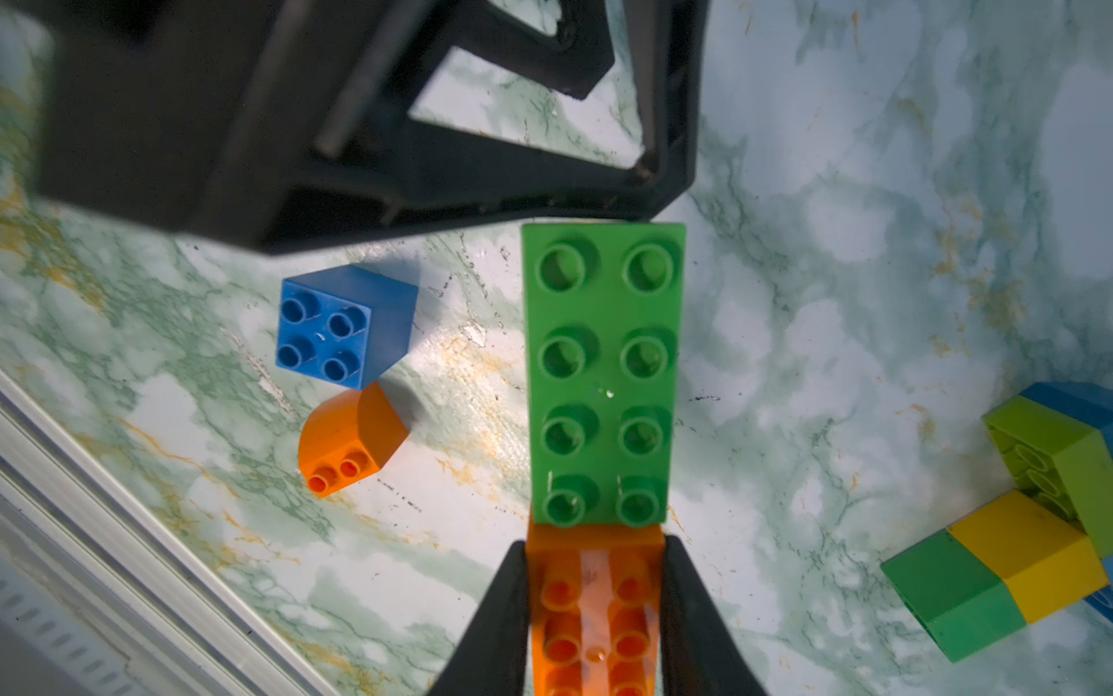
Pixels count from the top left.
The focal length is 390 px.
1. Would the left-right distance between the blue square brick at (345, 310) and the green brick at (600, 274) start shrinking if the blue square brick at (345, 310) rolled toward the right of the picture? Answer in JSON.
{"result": "yes"}
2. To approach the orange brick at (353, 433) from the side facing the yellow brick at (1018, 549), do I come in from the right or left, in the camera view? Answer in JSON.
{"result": "right"}
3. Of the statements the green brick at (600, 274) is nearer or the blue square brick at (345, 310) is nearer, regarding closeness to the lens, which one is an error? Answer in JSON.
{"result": "the blue square brick is nearer"}
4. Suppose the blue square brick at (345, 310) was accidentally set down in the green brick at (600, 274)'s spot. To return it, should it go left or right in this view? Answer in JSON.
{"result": "left"}
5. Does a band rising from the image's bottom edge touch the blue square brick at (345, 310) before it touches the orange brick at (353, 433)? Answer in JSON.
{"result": "no"}
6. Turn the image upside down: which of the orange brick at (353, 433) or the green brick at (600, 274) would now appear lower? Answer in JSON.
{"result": "the green brick"}
